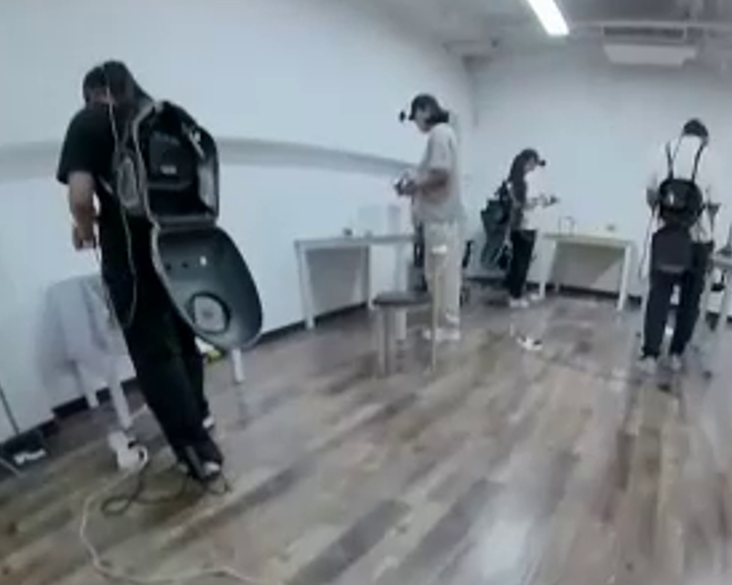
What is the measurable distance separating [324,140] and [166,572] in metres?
3.538

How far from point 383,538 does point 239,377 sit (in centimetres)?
162.9

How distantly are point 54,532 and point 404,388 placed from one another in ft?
5.871

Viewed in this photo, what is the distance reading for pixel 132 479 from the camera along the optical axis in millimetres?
1265

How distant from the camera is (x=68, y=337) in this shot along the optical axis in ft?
6.202

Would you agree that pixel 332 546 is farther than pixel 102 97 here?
No

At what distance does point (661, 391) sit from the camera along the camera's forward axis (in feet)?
7.084

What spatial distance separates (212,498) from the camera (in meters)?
1.169

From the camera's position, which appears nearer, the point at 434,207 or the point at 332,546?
the point at 332,546

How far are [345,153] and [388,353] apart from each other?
7.153 ft

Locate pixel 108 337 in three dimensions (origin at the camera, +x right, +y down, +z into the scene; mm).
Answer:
(-1152, 138, 1626)

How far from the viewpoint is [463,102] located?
586.8cm

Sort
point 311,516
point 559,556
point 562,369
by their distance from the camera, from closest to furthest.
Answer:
point 559,556 < point 311,516 < point 562,369

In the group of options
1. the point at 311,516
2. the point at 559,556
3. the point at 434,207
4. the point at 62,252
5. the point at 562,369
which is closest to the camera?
the point at 559,556

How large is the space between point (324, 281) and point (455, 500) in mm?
2961

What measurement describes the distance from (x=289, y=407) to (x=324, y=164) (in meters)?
2.513

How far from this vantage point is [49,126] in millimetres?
1864

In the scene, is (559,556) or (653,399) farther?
(653,399)

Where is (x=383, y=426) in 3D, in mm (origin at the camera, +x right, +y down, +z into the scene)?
(87, 578, 1730)

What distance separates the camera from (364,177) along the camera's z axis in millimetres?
4278

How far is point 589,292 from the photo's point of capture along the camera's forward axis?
549.7cm

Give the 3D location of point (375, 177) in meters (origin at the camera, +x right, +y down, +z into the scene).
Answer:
(0.106, -1.195, 4.438)

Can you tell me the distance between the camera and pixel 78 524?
983mm
